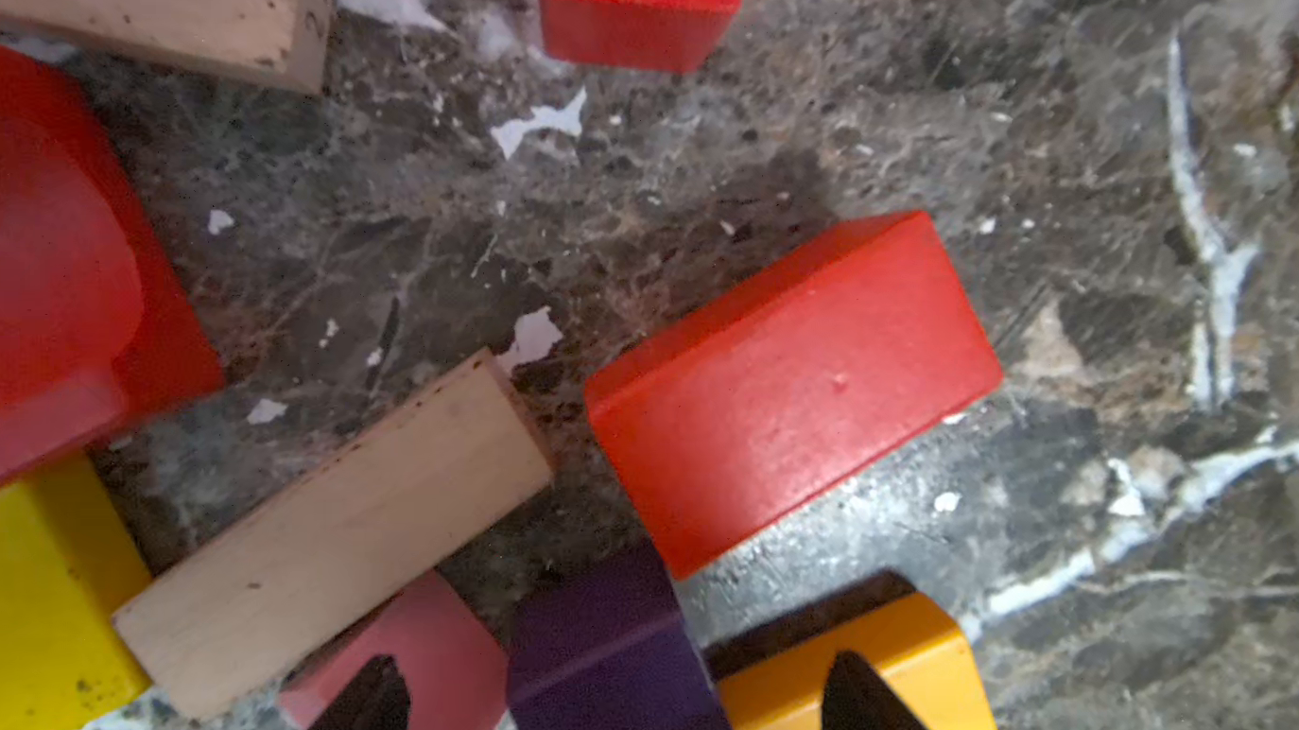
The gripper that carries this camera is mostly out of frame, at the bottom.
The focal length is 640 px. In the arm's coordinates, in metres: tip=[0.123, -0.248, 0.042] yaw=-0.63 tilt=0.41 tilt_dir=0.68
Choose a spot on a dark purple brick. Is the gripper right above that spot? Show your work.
Dark purple brick: pixel (614, 707)
Where the gripper would land: (609, 679)
Offset right in the picture ≈ 0.001 m
Offset up in the picture ≈ -0.004 m
Picture right, in the arm's axes = (cos(yaw), sin(yaw)) = (cos(-0.63), sin(-0.63)) = (0.808, -0.589)
Picture up, in the arm's axes = (-sin(yaw), cos(yaw)) = (0.589, 0.808)
Move = offset right × picture right + offset up × picture up = 0.001 × (0.808, -0.589) + (-0.004) × (0.589, 0.808) = (-0.002, -0.004) m
Target = tip + move = (0.123, -0.248) + (-0.002, -0.004) = (0.121, -0.252) m
Distance to move = √((-0.002)² + (-0.004)²) = 0.004 m
Lined up (within 0.02 m)? 0.004 < 0.02, so yes
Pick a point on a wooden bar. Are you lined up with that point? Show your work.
Wooden bar: pixel (336, 531)
Where the gripper would land: (609, 679)
Offset right in the picture ≈ -0.044 m
Offset up in the picture ≈ 0.018 m
Picture right, in the arm's axes = (cos(yaw), sin(yaw)) = (cos(-0.63), sin(-0.63)) = (0.808, -0.589)
Picture up, in the arm's axes = (-sin(yaw), cos(yaw)) = (0.589, 0.808)
Move = offset right × picture right + offset up × picture up = -0.044 × (0.808, -0.589) + 0.018 × (0.589, 0.808) = (-0.025, 0.040) m
Target = tip + move = (0.123, -0.248) + (-0.025, 0.040) = (0.098, -0.208) m
Distance to move = √((-0.025)² + 0.040²) = 0.047 m
Lined up (within 0.02 m)? 0.047 ≥ 0.02, so no
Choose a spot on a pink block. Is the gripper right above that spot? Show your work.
Pink block: pixel (439, 678)
Where the gripper would land: (609, 679)
Offset right in the picture ≈ -0.028 m
Offset up in the picture ≈ -0.011 m
Picture right, in the arm's axes = (cos(yaw), sin(yaw)) = (cos(-0.63), sin(-0.63)) = (0.808, -0.589)
Picture up, in the arm's axes = (-sin(yaw), cos(yaw)) = (0.589, 0.808)
Move = offset right × picture right + offset up × picture up = -0.028 × (0.808, -0.589) + (-0.011) × (0.589, 0.808) = (-0.029, 0.008) m
Target = tip + move = (0.123, -0.248) + (-0.029, 0.008) = (0.094, -0.240) m
Distance to move = √((-0.029)² + 0.008²) = 0.030 m
Lined up (within 0.02 m)? 0.030 ≥ 0.02, so no
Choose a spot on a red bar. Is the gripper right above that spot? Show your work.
Red bar: pixel (786, 384)
Where the gripper would land: (609, 679)
Offset right in the picture ≈ 0.027 m
Offset up in the picture ≈ 0.042 m
Picture right, in the arm's axes = (cos(yaw), sin(yaw)) = (cos(-0.63), sin(-0.63)) = (0.808, -0.589)
Picture up, in the arm's axes = (-sin(yaw), cos(yaw)) = (0.589, 0.808)
Move = offset right × picture right + offset up × picture up = 0.027 × (0.808, -0.589) + 0.042 × (0.589, 0.808) = (0.047, 0.018) m
Target = tip + move = (0.123, -0.248) + (0.047, 0.018) = (0.170, -0.230) m
Distance to move = √(0.047² + 0.018²) = 0.050 m
Lined up (within 0.02 m)? 0.050 ≥ 0.02, so no
